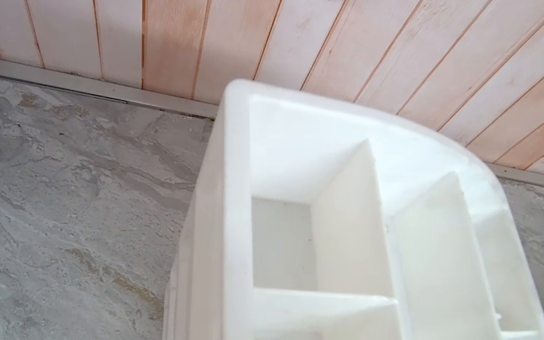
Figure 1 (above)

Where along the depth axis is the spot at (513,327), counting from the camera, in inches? 7.0
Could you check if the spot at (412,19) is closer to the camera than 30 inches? Yep
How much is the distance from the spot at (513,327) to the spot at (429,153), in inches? 3.5
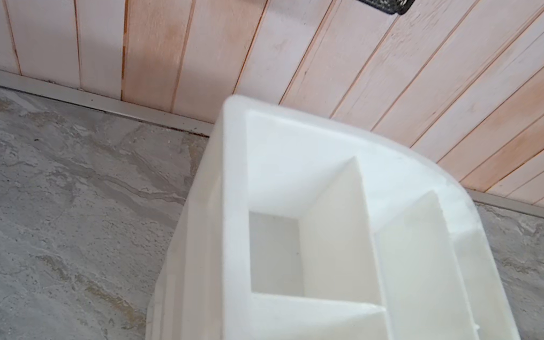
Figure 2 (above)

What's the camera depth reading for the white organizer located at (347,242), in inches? 7.1
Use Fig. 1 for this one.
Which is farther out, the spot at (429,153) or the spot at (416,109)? spot at (416,109)
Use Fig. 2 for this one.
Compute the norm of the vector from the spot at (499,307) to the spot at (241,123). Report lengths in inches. 6.3
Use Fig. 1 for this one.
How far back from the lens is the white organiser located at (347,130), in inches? 6.8
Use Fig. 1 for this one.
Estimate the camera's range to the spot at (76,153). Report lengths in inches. 14.9
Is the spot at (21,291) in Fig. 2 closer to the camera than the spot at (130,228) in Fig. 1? Yep
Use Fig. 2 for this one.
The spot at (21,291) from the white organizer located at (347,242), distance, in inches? 11.5
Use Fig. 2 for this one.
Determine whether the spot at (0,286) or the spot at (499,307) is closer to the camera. spot at (499,307)
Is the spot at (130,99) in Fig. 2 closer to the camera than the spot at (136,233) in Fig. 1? Nope
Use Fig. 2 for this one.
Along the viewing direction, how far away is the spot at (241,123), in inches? 5.7
